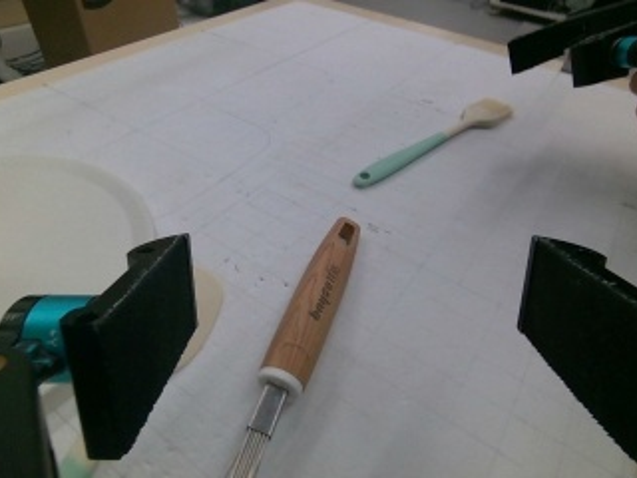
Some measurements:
<question>Give your best guess for how wide the wood handle at (293, 349) is. In centimeters, please. A rough figure will do.</question>
<answer>Approx. 2 centimeters</answer>
<question>Who's farther from the camera here, the wood handle at (293, 349) or the mint-handled spatula at (484, 114)?</question>
<answer>The mint-handled spatula</answer>
